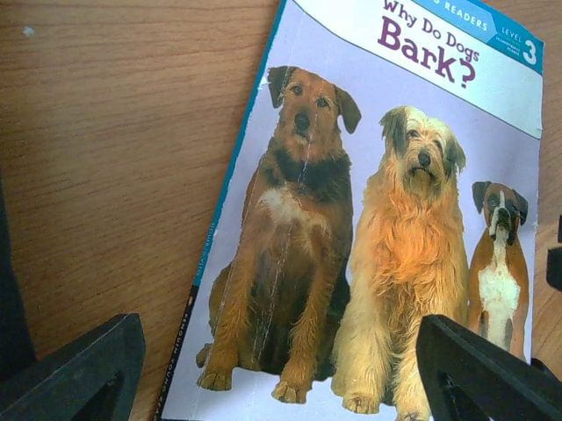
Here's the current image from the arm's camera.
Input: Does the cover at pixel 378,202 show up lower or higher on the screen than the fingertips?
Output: In the camera image, the cover at pixel 378,202 appears higher than the fingertips.
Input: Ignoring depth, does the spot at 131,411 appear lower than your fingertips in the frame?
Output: Yes.
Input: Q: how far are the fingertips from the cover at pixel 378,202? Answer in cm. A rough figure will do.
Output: That's about 7 cm.
